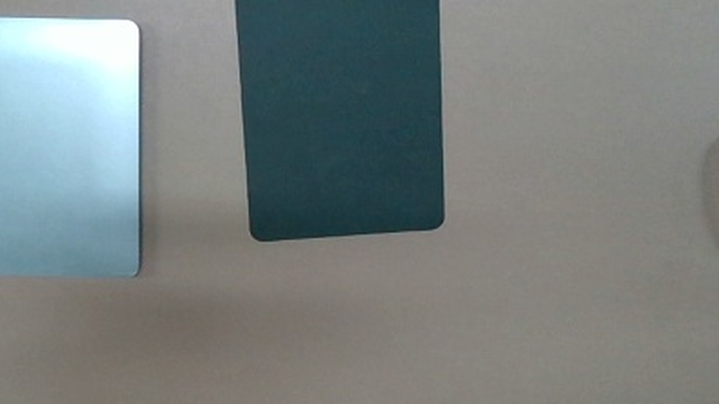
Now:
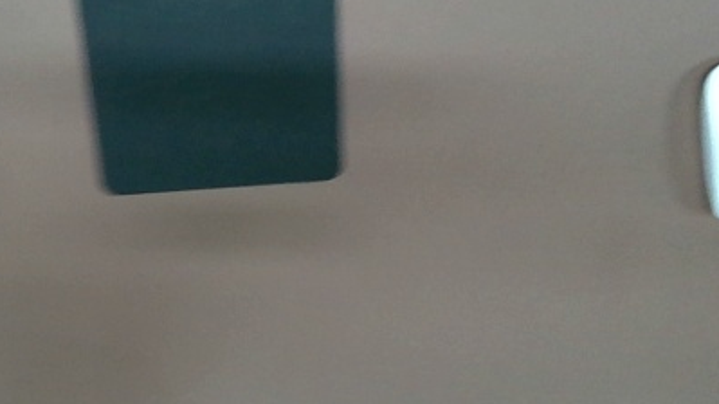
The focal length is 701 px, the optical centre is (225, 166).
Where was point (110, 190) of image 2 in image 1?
[257, 237]
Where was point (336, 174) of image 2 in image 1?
[438, 224]
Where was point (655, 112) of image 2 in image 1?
[691, 175]
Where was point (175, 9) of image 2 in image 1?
[316, 94]
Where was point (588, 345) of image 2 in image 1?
[651, 374]
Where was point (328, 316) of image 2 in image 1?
[432, 346]
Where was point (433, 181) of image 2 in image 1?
[517, 230]
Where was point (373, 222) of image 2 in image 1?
[469, 265]
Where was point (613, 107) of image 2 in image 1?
[657, 171]
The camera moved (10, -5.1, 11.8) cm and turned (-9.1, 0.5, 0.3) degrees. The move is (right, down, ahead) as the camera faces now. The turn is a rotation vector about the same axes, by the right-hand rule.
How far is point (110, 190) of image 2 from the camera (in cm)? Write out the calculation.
Match in image 1: (257, 237)
Lens distortion: small
Without the rotation = (257, 237) rotated by (9.1, -0.5, -0.3) degrees = (251, 125)
Parallax in x = 251 - 110 = 141 px
Pixels from centre = 251 - 225 = 26 px
Depth = (focal length * move right - pixels from centre * move ahead) / parallax = (701 * 10 - 26 * 11.8) / 141 = (7010 - 306.8) / 141 = 6703.2 / 141 = 47.5 cm
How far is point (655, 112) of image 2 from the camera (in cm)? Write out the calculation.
Match in image 1: (691, 175)
Lens distortion: small
Without the rotation = (691, 175) rotated by (9.1, -0.5, -0.3) degrees = (687, 61)
Parallax in y = 61 - 112 = -51 px
Pixels from centre = 61 - 166 = -105 px
Depth = (focal length * move down - pixels from centre * move ahead) / parallax = (701 * (-5.1) - (-105) * 11.8) / (-51) = (-3575.1 - (-1239)) / (-51) = -2336.1 / (-51) = 45.8 cm
